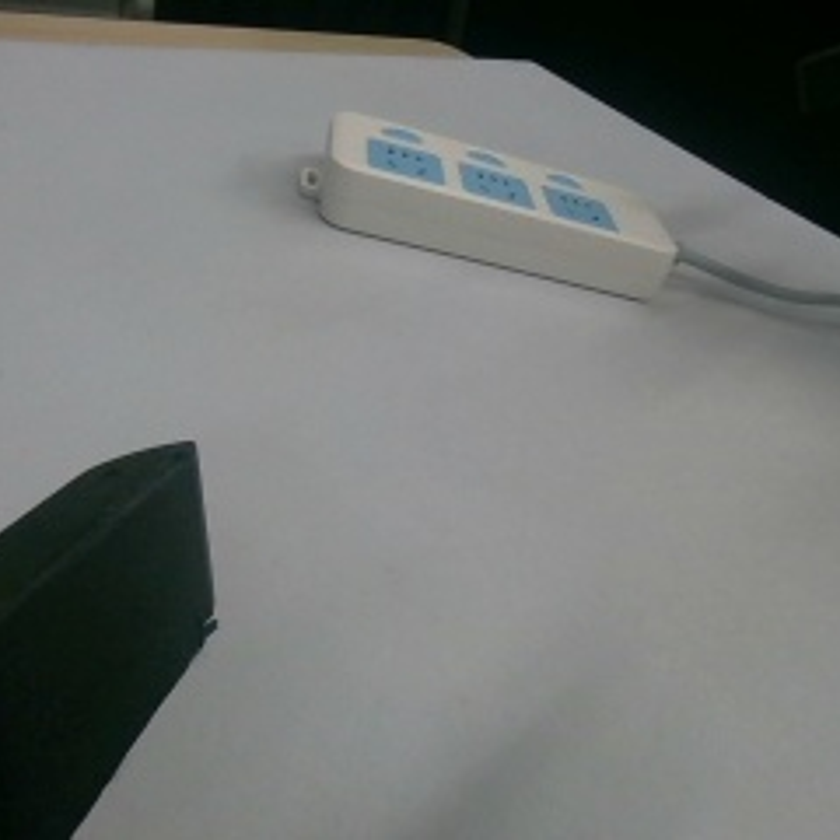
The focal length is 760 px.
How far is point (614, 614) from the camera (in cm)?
21.3
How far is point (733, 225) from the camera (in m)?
0.501
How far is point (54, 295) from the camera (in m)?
0.236
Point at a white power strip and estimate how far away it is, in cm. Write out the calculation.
Position in the image: (418, 187)
Edges: (323, 164), (676, 252)
Apparent size = sqrt((676 - 323)^2 + (252 - 164)^2) = 364 px
Real size ≈ 16.3 cm
Depth = focal length * real size / apparent size = 760 * 16.3 / 364 = 34.0 cm
